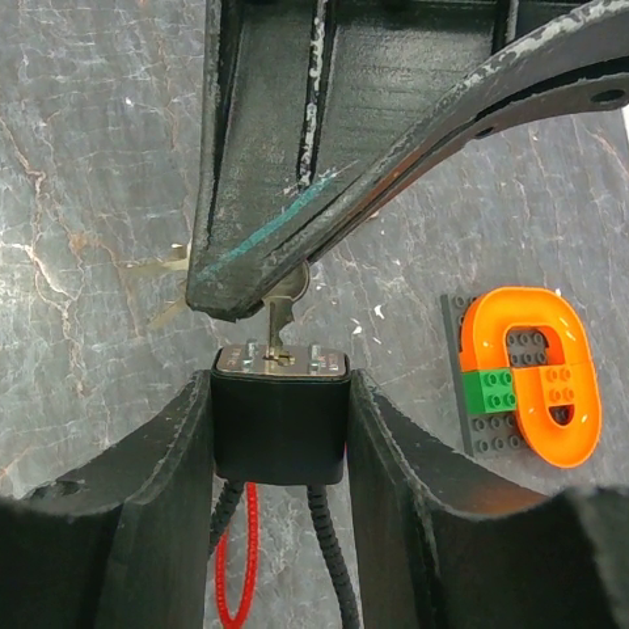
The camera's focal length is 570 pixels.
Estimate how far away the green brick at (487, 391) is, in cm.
43.9
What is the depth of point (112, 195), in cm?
35.6
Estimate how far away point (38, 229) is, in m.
0.331
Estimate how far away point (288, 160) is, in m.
0.125
